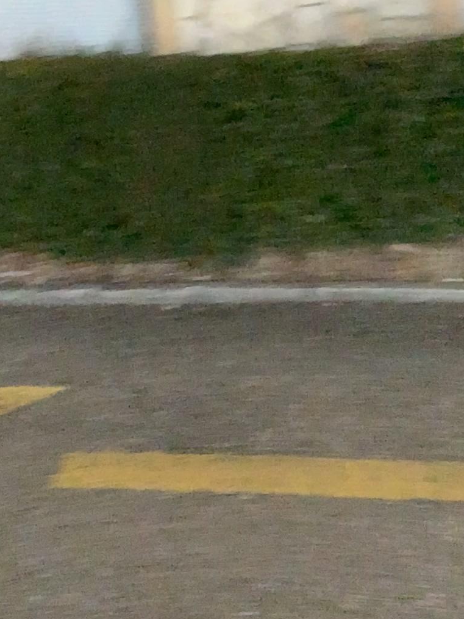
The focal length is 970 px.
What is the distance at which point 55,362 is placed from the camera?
303 centimetres

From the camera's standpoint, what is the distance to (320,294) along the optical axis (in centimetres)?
334

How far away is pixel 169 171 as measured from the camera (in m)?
3.29

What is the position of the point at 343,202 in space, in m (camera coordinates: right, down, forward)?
(0.38, -0.36, 3.28)

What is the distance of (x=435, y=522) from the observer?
7.48ft

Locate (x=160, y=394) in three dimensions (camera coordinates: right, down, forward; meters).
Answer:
(-0.21, 0.24, 2.82)

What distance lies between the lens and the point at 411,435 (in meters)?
2.57

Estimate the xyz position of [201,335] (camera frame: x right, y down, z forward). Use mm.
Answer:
(-98, 81, 3127)

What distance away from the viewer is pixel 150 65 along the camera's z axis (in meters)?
3.17

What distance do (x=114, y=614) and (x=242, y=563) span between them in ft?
0.98

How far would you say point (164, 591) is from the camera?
7.01 feet

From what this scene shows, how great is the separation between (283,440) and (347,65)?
4.11 ft

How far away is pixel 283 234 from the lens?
3359 mm

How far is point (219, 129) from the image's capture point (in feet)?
10.6
